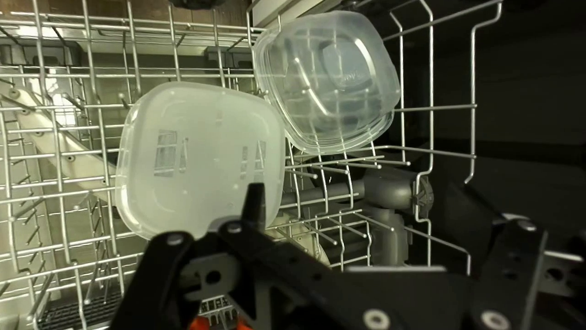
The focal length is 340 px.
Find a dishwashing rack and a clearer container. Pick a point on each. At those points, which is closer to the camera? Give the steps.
Dishwashing rack: at (67, 294), depth ~ 41.3 cm
Clearer container: at (326, 72), depth ~ 36.8 cm
Compare the depths: 36.8 < 41.3
Answer: clearer container
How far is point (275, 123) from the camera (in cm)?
33.7
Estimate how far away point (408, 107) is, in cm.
45.2
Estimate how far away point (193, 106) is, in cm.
30.2
